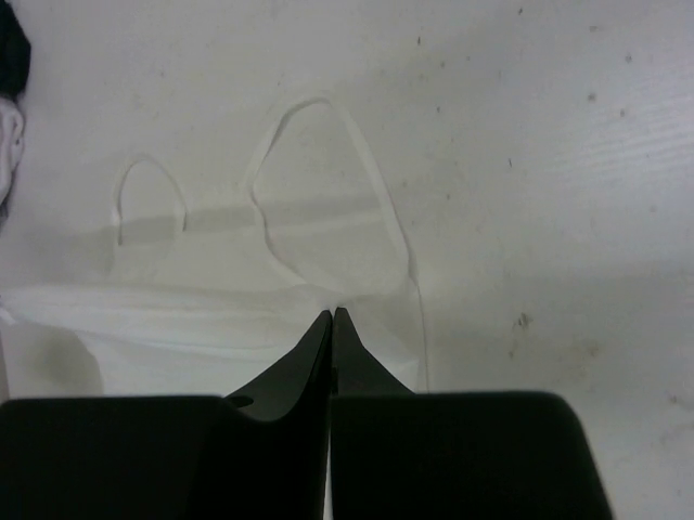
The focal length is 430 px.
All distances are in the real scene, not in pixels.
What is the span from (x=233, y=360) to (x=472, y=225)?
216mm

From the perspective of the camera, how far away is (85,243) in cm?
45.2

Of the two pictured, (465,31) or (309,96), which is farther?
(309,96)

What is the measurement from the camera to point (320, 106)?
27.1cm

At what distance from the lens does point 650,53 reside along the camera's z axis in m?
0.177

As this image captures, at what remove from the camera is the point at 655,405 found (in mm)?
185

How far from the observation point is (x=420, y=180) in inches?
9.35

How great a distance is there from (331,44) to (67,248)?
0.391 m

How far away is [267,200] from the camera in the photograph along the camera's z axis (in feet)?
0.990

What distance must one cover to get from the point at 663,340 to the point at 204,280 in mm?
303

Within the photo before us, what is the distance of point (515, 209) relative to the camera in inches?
8.31

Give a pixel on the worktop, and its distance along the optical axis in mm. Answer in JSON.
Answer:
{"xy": [564, 130], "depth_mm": 196}

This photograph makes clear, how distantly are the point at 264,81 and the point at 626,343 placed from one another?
0.267 metres

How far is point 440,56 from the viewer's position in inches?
8.88

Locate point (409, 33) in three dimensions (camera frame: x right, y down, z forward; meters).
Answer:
(0.033, -0.128, 0.234)

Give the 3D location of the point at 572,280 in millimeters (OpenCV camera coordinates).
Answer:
(105, 8, 199)

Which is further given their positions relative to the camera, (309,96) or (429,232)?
(309,96)

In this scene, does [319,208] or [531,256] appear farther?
[319,208]
